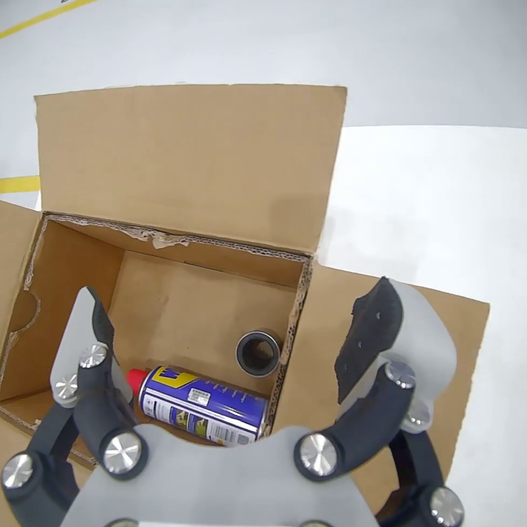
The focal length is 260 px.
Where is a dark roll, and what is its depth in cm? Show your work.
Position in the image: (257, 353)
Edges: (258, 330), (258, 377)
Apparent span = 377 - 330 = 47 px
Actual span: about 5.4 cm
Distance = focal length * actual span / apparent span = 260 * 5.4 / 47 = 29.9 cm
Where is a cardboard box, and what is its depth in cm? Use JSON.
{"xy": [188, 158], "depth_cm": 21.9}
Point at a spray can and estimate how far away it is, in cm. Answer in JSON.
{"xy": [202, 404], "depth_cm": 30.9}
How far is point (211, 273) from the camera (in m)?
0.394
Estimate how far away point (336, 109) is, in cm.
18.3
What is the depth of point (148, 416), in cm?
33.6
